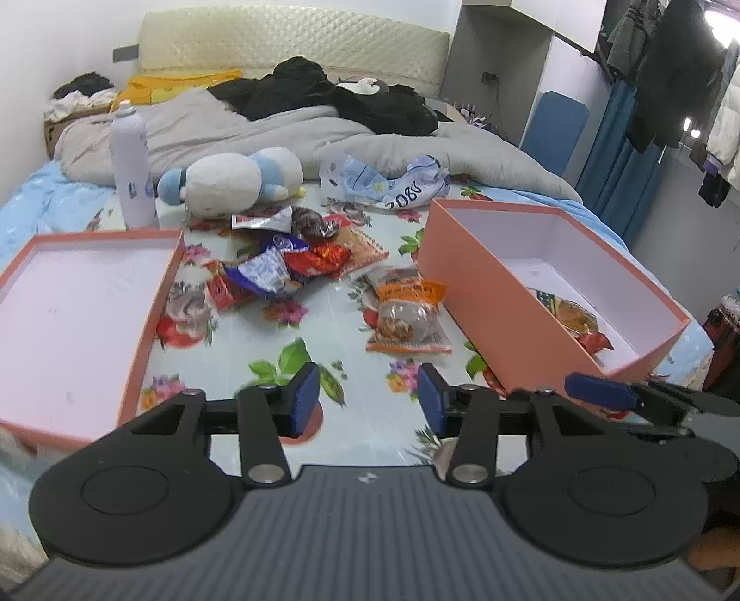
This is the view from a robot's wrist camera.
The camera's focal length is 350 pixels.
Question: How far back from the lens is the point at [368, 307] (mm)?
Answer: Somewhere near 458 millimetres.

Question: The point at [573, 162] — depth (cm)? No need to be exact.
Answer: Close to 210 centimetres.

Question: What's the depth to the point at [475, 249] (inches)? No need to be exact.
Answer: Close to 16 inches.

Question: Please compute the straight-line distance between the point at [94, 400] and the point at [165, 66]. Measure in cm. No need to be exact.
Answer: roughly 194 centimetres

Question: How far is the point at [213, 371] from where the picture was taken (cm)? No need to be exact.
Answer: Estimated at 33 centimetres.

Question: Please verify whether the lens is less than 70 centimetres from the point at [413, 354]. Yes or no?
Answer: yes

